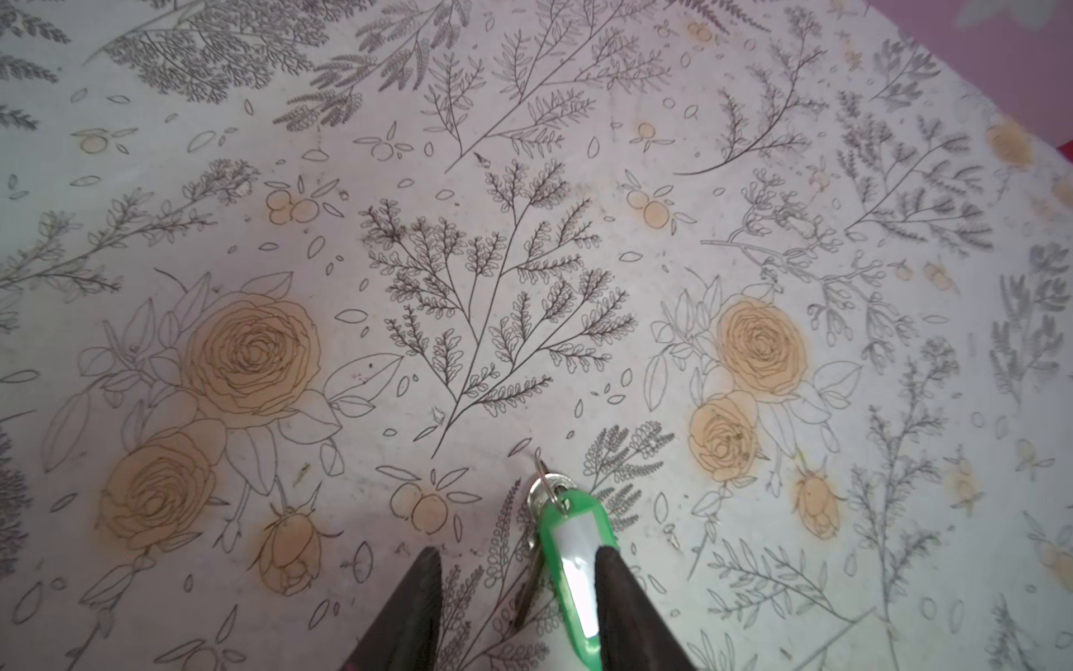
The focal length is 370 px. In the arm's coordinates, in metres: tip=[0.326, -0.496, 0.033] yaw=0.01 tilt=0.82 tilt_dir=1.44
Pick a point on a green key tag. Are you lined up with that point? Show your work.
Green key tag: pixel (575, 532)
Spot straight below the gripper: (506, 557)
Gap right in the picture: about 0.021 m
Gap up in the picture: about 0.007 m
Picture right, in the arm's axes = (cos(yaw), sin(yaw)) = (cos(0.01), sin(0.01)) = (1.000, 0.010)
Picture up, in the arm's axes = (-sin(yaw), cos(yaw)) = (-0.010, 1.000)
Move = gap right * picture right + gap up * picture up = 0.021 * (1.000, 0.010) + 0.007 * (-0.010, 1.000) = (0.021, 0.007) m
New position = tip + move = (0.326, -0.496) + (0.021, 0.007) = (0.347, -0.489) m
Length of the move = sqrt(0.021^2 + 0.007^2) = 0.022 m
Lined up (within 0.02 m)? 0.022 >= 0.02, so no
